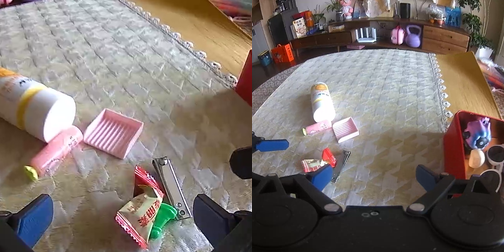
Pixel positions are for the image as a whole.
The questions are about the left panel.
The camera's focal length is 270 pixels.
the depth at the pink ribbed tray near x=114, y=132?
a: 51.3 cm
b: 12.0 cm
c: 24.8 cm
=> c: 24.8 cm
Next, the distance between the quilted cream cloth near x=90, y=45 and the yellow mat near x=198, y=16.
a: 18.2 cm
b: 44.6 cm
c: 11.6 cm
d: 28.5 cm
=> d: 28.5 cm
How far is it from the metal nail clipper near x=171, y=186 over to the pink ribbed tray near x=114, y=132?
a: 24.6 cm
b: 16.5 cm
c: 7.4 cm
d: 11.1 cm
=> c: 7.4 cm
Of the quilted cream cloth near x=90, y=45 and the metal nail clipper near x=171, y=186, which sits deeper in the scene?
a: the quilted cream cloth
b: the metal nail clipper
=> a: the quilted cream cloth
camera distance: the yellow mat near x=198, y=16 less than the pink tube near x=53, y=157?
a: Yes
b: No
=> b: No
